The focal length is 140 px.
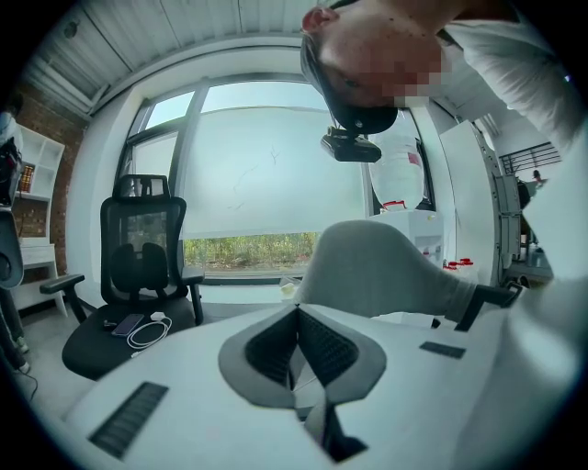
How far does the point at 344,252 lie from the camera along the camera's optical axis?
0.314m

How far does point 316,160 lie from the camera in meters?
1.085

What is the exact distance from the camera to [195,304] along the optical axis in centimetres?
47.0

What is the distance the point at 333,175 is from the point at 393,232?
0.921 m

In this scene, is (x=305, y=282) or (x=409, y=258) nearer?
(x=305, y=282)

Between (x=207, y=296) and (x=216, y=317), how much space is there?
7.24 inches

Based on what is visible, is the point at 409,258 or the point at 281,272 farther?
the point at 281,272

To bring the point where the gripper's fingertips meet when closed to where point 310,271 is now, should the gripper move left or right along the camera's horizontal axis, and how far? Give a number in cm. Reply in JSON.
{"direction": "right", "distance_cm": 2.6}

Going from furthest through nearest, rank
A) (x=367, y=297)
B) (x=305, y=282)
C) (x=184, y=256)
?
(x=184, y=256)
(x=367, y=297)
(x=305, y=282)

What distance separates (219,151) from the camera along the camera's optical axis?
3.295ft

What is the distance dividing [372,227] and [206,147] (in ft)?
4.637

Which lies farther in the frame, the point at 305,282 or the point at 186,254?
the point at 186,254

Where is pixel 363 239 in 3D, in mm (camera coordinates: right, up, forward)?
(176, -9, 328)

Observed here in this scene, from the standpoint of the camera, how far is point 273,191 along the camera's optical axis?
1.056 meters

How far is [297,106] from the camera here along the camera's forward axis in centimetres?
105.9

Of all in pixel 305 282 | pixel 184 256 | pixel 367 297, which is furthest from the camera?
pixel 184 256

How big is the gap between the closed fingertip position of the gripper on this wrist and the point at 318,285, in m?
0.172

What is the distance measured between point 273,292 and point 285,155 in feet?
3.548

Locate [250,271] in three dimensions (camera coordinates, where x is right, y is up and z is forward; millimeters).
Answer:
(-351, -290, 1077)

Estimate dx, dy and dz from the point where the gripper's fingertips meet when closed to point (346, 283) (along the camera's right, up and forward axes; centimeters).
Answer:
(11.6, -5.8, 19.2)

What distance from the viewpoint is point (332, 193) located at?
1.102 m

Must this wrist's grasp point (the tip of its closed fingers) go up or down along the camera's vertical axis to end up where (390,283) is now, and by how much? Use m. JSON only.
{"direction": "down", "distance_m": 0.072}

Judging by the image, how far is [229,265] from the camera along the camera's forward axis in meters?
1.056

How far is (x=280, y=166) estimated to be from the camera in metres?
1.058

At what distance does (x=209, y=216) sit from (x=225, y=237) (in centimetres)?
22.4

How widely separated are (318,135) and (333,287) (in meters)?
1.307

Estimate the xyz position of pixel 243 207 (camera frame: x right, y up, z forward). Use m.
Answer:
(-0.397, 0.226, 1.036)
